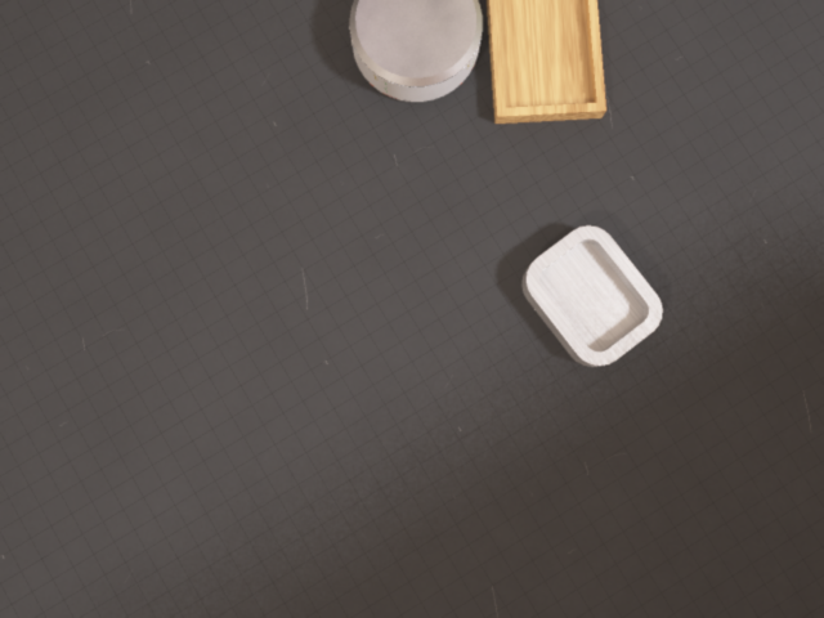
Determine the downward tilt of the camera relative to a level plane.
84 deg.
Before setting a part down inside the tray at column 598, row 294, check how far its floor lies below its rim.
1.3 centimetres.
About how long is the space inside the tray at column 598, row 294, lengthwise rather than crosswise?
6.4 centimetres.
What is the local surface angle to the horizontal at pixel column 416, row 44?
0 deg.
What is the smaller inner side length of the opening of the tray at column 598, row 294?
4.7 centimetres.
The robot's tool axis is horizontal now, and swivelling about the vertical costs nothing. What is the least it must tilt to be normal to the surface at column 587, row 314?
90 deg.
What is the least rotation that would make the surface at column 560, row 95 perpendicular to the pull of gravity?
0 deg.
